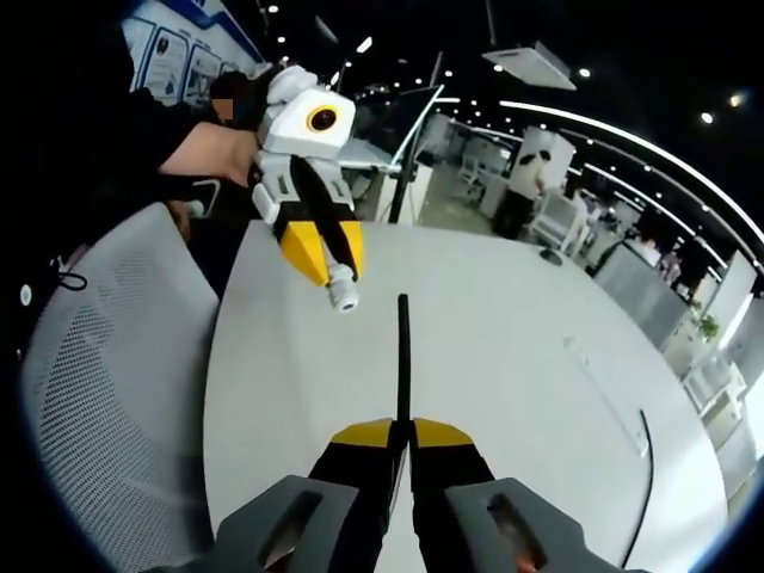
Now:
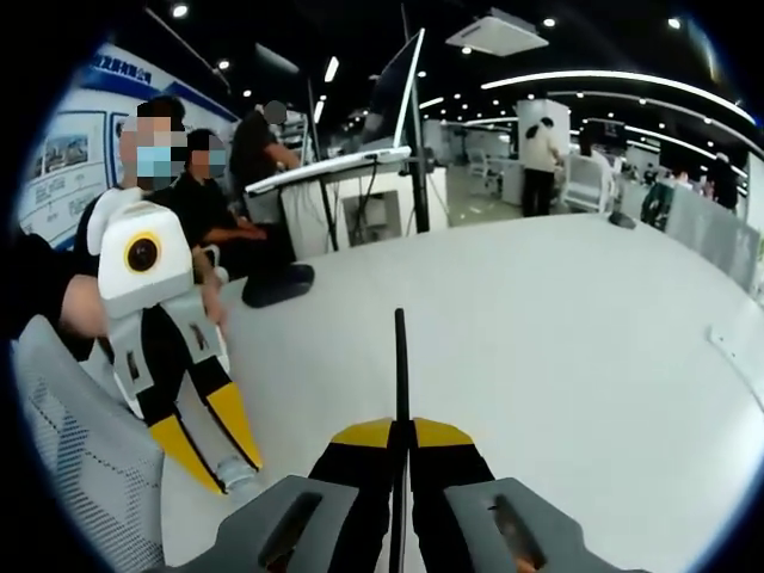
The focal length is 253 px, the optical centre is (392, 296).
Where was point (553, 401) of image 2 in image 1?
[426, 318]
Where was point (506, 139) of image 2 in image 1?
[506, 155]
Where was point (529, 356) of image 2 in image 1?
[423, 298]
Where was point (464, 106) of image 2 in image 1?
[477, 114]
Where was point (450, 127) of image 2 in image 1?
[457, 127]
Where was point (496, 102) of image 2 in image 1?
[508, 119]
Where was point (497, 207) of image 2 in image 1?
[471, 214]
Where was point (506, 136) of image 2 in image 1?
[507, 152]
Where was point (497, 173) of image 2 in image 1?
[483, 184]
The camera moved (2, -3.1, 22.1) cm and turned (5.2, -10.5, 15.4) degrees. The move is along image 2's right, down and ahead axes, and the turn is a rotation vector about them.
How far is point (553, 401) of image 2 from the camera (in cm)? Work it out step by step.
Match in image 1: (426, 318)
Lens distortion: too large to triangulate
Estimated depth ≈ 13.8 cm
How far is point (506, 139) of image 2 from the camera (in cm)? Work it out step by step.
Match in image 1: (506, 155)
Lens distortion: too large to triangulate
Estimated depth ≈ 390.0 cm
